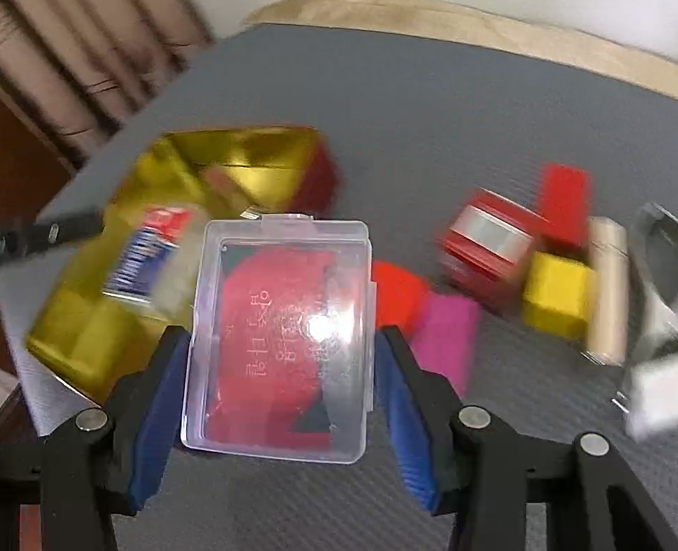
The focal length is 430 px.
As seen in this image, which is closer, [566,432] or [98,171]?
[566,432]

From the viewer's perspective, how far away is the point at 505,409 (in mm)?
220

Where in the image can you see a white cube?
(661, 397)

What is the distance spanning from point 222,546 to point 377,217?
253 mm

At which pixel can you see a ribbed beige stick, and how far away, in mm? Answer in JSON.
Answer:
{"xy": [605, 289], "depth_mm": 210}

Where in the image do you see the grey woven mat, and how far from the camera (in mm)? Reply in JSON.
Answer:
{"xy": [460, 102], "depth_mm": 367}

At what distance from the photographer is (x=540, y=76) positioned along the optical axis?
352 millimetres

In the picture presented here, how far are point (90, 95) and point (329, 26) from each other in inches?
19.12

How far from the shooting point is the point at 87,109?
2.214ft

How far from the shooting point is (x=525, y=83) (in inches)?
13.89

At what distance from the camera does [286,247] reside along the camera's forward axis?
0.11 metres

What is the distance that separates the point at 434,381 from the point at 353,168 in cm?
29.6

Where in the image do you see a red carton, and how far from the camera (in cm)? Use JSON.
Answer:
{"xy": [491, 245], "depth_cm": 23.1}

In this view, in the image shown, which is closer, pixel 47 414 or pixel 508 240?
pixel 508 240

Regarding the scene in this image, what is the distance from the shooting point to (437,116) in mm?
364

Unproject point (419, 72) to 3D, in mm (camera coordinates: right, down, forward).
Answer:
(90, -208, 410)

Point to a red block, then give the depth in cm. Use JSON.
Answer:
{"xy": [564, 199], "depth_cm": 24.8}

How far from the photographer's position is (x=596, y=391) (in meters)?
0.20

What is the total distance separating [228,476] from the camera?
0.24 metres

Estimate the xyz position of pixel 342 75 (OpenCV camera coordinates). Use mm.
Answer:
(8, -226, 452)

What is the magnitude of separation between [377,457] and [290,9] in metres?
0.65

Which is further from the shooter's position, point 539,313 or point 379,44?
point 379,44

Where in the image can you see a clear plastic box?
(282, 338)
